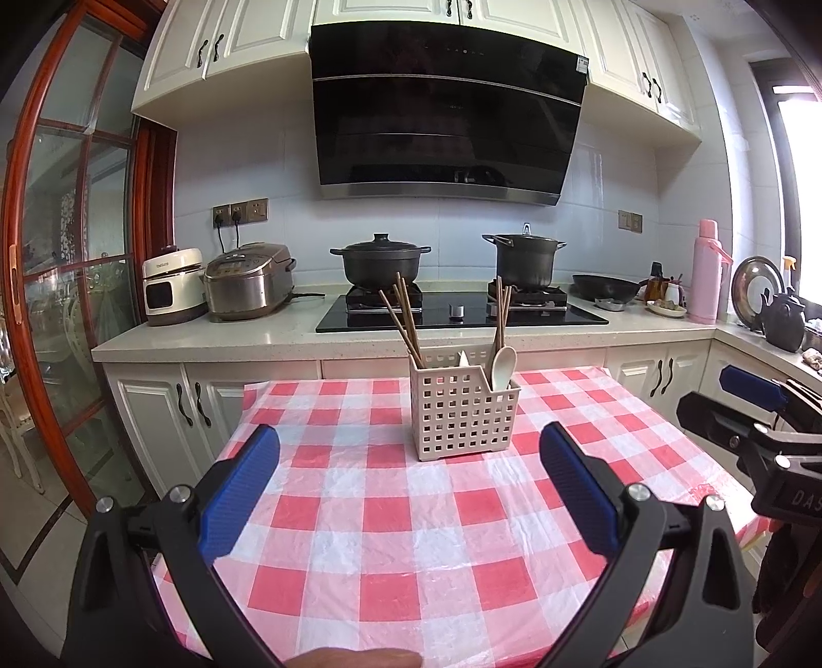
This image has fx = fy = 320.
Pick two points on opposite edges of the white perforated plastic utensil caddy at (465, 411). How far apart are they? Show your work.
Real size ~ 15.8 cm
Edges: (462, 346), (468, 453)
Size in the image = sqrt((468 - 462)**2 + (453 - 346)**2) = 107 px
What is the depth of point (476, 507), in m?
0.34
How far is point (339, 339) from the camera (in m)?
0.68
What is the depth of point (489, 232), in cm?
120.0
